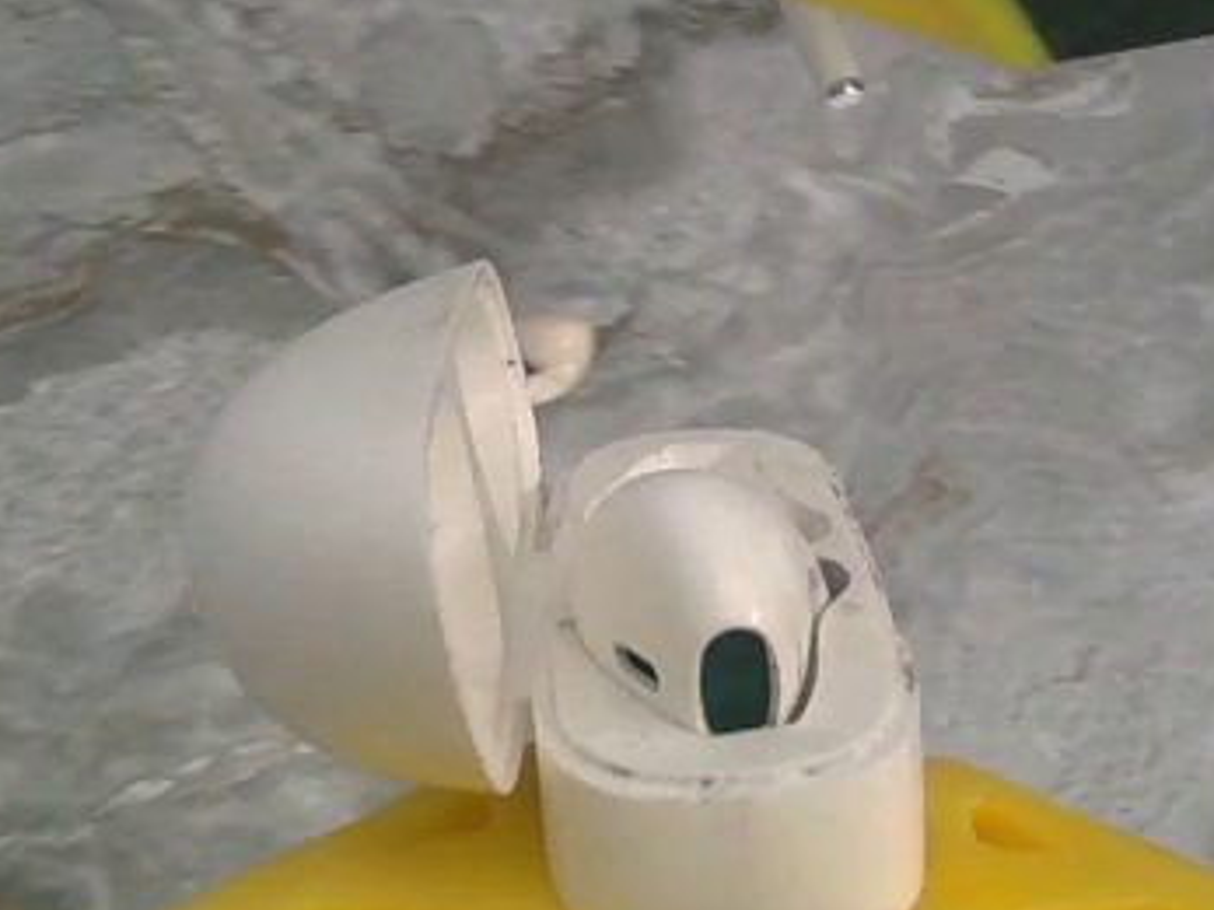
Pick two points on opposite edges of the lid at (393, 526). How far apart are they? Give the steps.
Actual size: about 1.9 cm
Edges: (187, 526), (533, 526)
Size in the image = 533 - 187 = 346 px
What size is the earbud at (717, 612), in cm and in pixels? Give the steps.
Actual size: about 1.4 cm
Edges: (603, 498), (798, 694)
Size in the image = sqrt((798 - 603)^2 + (694 - 498)^2) = 276 px
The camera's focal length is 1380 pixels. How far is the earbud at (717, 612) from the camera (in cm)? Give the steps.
Depth = focal length * actual size / size in the image = 1380 * 1.4 / 276 = 7.0 cm
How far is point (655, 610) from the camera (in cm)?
6.8
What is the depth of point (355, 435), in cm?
6.7
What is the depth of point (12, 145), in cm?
29.7
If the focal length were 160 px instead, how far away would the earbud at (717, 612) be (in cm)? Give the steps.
Depth = focal length * actual size / size in the image = 160 * 1.4 / 276 = 0.8 cm
